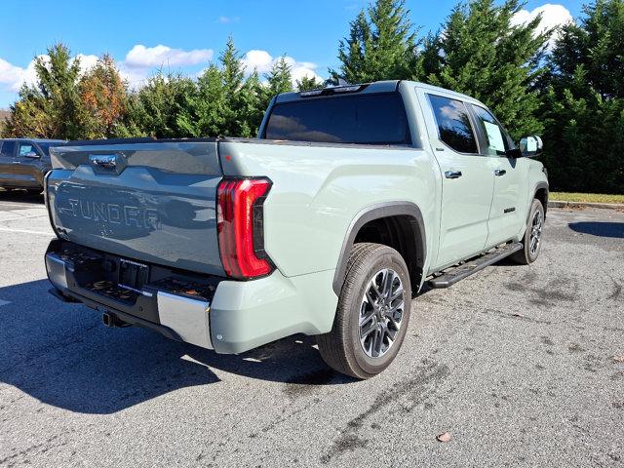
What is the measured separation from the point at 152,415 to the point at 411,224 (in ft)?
6.79

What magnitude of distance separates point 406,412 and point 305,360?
907 millimetres

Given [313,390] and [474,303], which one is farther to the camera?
[474,303]

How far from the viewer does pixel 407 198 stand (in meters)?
3.10

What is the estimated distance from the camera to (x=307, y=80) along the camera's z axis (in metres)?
17.5

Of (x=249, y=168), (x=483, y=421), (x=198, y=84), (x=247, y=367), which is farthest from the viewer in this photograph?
(x=198, y=84)

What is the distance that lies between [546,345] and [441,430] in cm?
156

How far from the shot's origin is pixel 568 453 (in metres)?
2.28

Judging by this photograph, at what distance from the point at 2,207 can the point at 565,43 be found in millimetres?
17290

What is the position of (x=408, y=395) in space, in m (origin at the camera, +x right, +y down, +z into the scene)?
(0.59, 0.99, 2.82)

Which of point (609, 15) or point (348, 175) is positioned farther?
point (609, 15)

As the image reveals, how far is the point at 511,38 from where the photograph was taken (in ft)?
46.2

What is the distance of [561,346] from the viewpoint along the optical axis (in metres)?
3.52

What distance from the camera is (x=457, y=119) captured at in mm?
4133

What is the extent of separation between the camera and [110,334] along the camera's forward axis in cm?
371

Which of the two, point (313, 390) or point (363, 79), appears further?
point (363, 79)

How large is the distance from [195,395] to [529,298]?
350 cm

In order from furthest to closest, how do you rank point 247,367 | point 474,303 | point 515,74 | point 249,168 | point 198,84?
point 198,84, point 515,74, point 474,303, point 247,367, point 249,168

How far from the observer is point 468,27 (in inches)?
542

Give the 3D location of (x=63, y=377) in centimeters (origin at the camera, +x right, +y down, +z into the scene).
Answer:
(-164, 95, 302)

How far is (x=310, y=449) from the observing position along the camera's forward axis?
2.31m

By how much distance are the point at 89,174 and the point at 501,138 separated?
4.14 meters

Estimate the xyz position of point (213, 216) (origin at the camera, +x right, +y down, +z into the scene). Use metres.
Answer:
(-0.46, -0.08, 2.15)
